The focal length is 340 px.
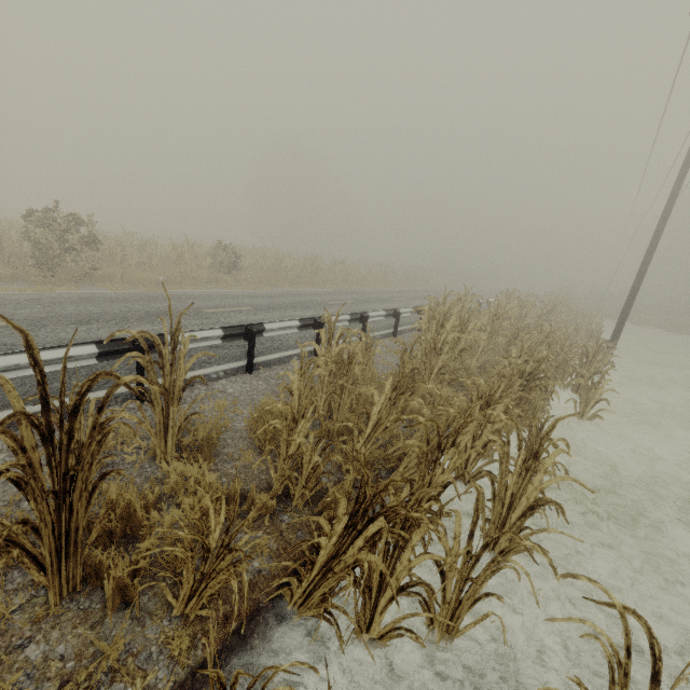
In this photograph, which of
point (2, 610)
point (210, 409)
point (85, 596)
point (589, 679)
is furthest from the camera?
point (210, 409)

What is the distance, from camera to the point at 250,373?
22.0 ft

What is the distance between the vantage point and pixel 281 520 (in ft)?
11.5

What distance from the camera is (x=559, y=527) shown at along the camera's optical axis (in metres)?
4.73

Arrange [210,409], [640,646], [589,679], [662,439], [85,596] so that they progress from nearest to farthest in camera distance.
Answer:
1. [85,596]
2. [589,679]
3. [640,646]
4. [210,409]
5. [662,439]

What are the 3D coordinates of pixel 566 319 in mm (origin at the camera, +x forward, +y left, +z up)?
(19109, -12272, 1403)

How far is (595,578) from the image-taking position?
13.2ft

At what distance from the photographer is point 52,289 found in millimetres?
10211

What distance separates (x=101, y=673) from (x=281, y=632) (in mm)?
1256

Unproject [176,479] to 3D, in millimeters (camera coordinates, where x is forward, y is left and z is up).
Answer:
(3145, 1538, -1223)

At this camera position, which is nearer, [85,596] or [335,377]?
[85,596]

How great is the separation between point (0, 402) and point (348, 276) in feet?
80.0

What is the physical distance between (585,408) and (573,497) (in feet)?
10.3

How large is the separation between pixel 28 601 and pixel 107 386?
10.7ft

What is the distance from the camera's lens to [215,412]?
523cm

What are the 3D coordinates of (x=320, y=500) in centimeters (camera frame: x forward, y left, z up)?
(388, 27, -175)

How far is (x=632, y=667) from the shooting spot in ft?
10.3

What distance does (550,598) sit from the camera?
144 inches

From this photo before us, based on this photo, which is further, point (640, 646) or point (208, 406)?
point (208, 406)

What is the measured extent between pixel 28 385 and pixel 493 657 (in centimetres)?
631

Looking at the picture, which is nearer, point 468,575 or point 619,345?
point 468,575
